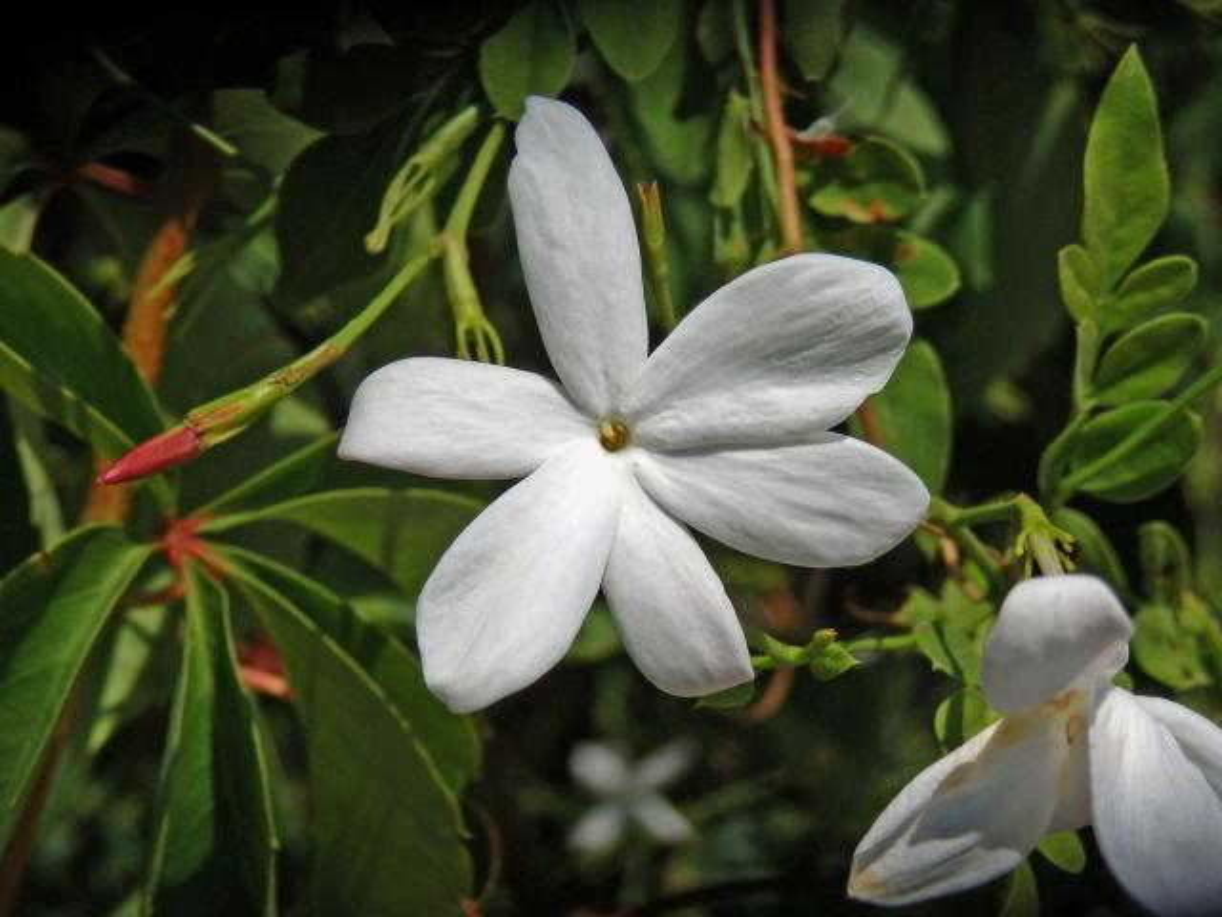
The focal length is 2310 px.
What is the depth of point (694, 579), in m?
0.146
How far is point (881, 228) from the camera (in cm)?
18.1
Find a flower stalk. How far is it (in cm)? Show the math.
Position in the image: (655, 253)
Edge pixels: (646, 182), (667, 333)
Span in the image = √((667 - 646)² + (333 - 182)²) = 152 px
Real span ≈ 1.0 cm
Depth = focal length · real span / span in the image = 2310 · 1.0 / 152 = 15.2 cm
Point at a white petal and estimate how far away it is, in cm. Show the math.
Position in the image: (579, 255)
Edge pixels: (545, 102), (610, 411)
Span in the image = √((610 - 545)² + (411 - 102)²) = 316 px
Real span ≈ 2.0 cm
Depth = focal length · real span / span in the image = 2310 · 2.0 / 316 = 14.6 cm
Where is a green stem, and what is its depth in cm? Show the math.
Position in the image: (296, 371)
Edge pixels: (201, 438), (432, 256)
Span in the image = √((432 - 201)² + (438 - 256)²) = 294 px
Real span ≈ 1.9 cm
Depth = focal length · real span / span in the image = 2310 · 1.9 / 294 = 14.9 cm
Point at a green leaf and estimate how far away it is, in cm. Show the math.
Position in the image: (377, 526)
Edge pixels: (207, 524), (459, 532)
Span in the image = √((459 - 207)² + (532 - 524)²) = 252 px
Real span ≈ 2.0 cm
Depth = focal length · real span / span in the image = 2310 · 2.0 / 252 = 18.3 cm
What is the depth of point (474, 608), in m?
0.143
